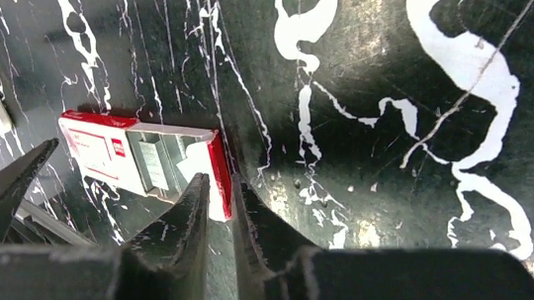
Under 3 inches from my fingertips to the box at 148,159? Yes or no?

yes

